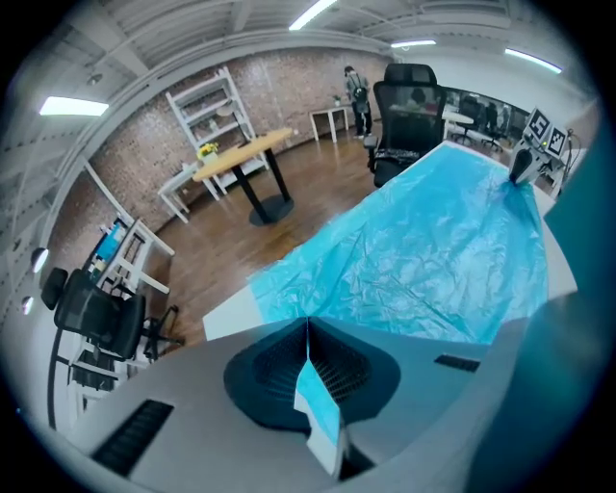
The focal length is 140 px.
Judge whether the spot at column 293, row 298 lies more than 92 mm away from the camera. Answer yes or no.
yes

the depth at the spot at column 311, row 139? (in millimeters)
In camera coordinates, the spot at column 311, row 139 has a depth of 3293 mm.

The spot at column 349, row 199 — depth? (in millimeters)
The spot at column 349, row 199 sits 1453 mm from the camera.

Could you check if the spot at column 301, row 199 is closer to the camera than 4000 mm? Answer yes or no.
yes

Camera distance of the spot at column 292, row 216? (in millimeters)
The distance from the camera to the spot at column 292, row 216 is 1515 mm.

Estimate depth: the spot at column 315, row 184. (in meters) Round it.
The depth of the spot at column 315, row 184 is 1.82 m.

